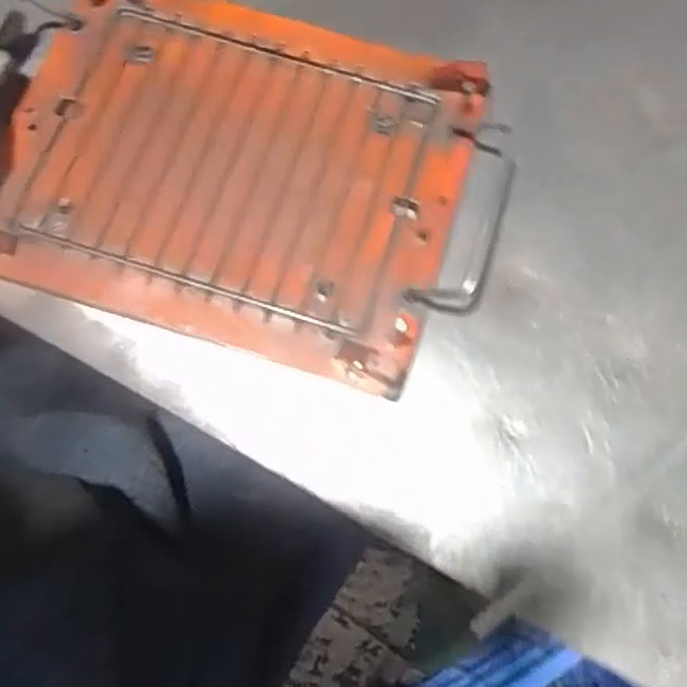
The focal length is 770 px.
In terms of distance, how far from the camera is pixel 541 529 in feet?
1.54

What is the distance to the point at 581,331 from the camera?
0.50m

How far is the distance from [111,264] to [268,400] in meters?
0.13

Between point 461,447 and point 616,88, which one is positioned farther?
point 616,88

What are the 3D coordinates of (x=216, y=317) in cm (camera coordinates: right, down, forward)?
(-8.0, -1.7, 49.5)

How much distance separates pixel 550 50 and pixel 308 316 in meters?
0.28

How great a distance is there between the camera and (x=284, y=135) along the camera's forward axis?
0.53 meters

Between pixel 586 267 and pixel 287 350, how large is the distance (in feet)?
0.68

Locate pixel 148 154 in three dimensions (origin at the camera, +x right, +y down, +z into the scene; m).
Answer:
(-0.134, -0.130, 0.522)

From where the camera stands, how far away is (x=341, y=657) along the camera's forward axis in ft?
3.63

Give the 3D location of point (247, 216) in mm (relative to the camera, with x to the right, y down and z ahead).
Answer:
(-64, -85, 512)

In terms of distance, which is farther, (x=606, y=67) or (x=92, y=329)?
(x=606, y=67)

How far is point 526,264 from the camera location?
0.51 meters

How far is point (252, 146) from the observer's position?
0.53 meters

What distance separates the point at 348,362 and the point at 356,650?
740 millimetres

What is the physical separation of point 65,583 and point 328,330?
0.669ft

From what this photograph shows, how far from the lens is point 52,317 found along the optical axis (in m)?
0.51

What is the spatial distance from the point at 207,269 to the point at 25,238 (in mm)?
119

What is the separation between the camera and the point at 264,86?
1.766 ft

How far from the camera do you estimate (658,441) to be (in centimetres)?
48.2

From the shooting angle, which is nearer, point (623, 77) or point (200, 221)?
point (200, 221)
